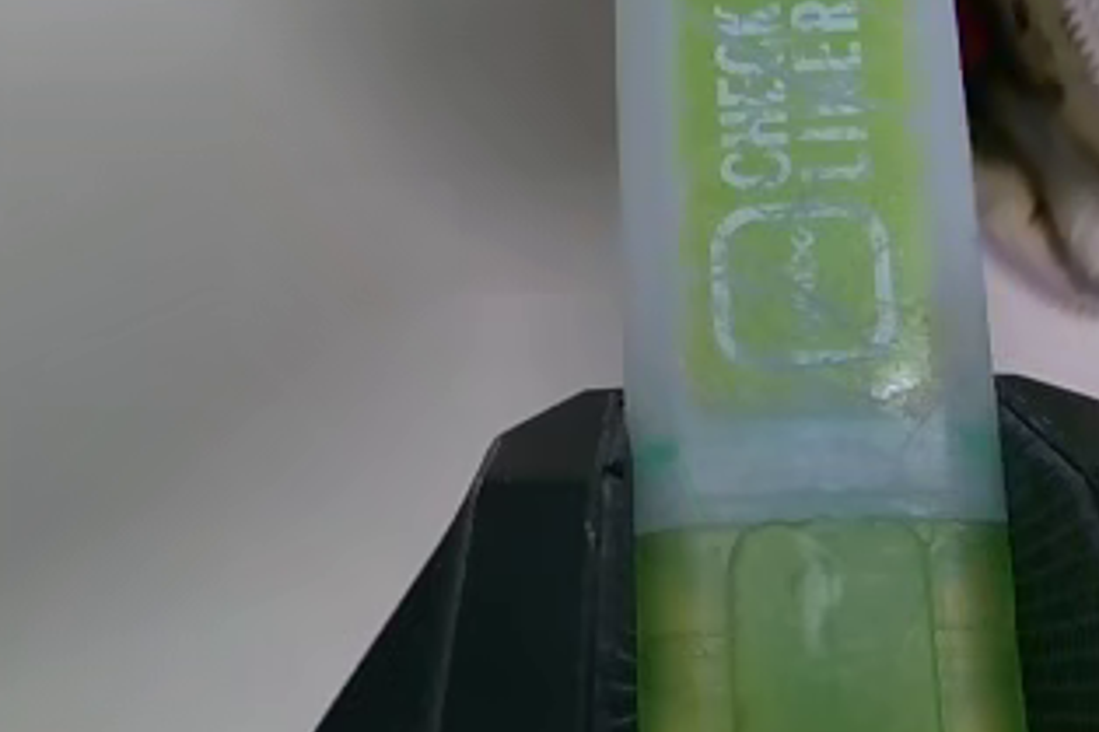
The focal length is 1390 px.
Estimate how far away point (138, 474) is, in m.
0.154
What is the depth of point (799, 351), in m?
0.087
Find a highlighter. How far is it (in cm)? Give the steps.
Location: (803, 316)
Edge pixels: (623, 354), (987, 344)
Size in the image = √((987 - 623)² + (354 - 344)²) = 364 px
True size ≈ 2.3 cm
Distance = focal length · true size / size in the image = 1390 · 2.3 / 364 = 8.8 cm
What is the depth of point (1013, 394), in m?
0.089
